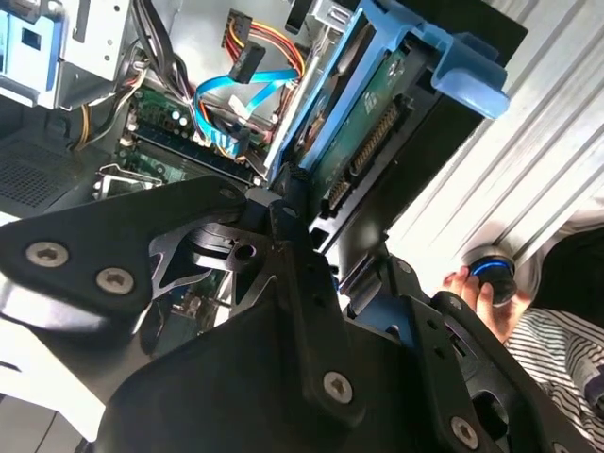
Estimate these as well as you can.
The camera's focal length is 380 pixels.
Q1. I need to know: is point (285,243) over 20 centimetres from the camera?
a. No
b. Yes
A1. a

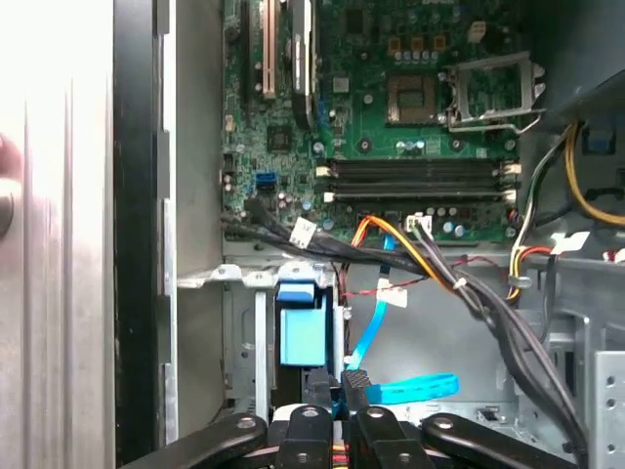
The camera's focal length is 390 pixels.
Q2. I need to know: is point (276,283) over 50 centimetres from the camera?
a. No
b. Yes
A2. a

